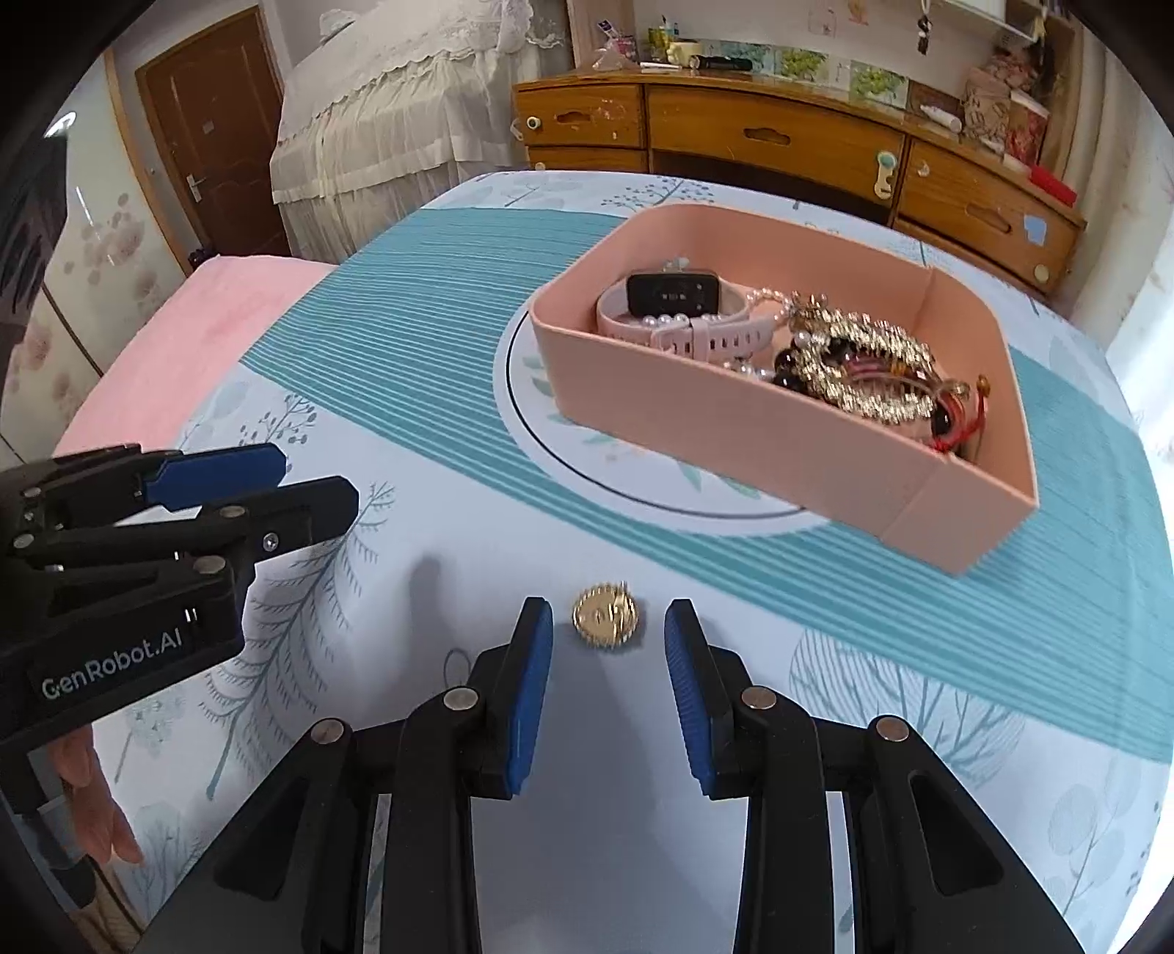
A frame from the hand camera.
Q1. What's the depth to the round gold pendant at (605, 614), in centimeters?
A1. 12.9

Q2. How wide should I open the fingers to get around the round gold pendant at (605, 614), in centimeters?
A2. 1.9

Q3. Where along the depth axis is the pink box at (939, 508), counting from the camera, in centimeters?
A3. 10.8

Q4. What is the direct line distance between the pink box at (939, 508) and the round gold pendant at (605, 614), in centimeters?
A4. 10.7

